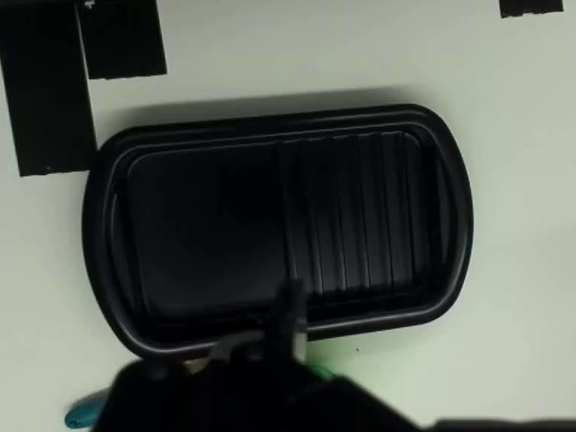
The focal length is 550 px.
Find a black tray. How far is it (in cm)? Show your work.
Location: (209, 227)
Opposite edges: (83, 249), (472, 217)
Apparent size = sqrt((472 - 83)^2 + (249 - 217)^2) = 390 px
Actual size: about 26.3 cm
Depth = focal length * actual size / apparent size = 550 * 26.3 / 390 = 37.1 cm
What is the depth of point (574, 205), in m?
0.43
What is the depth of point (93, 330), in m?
0.38
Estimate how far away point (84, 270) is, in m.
0.37
